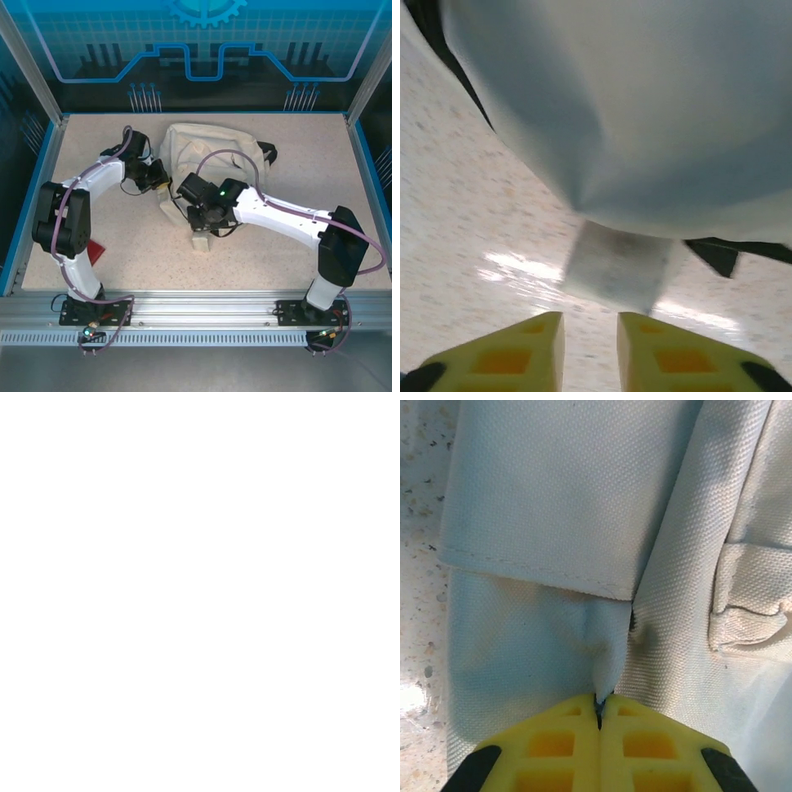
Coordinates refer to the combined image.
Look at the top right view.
Laterally, the small beige tag @ (616, 268) lies away from the gripper tips by 0.5 inches to the right.
